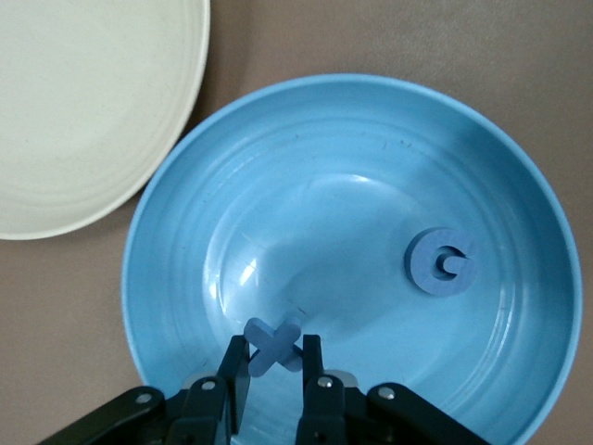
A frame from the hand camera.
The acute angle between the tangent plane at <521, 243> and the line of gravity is 47°.
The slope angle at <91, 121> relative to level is 1°.
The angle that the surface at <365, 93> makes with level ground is 58°.
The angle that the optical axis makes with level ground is 79°.
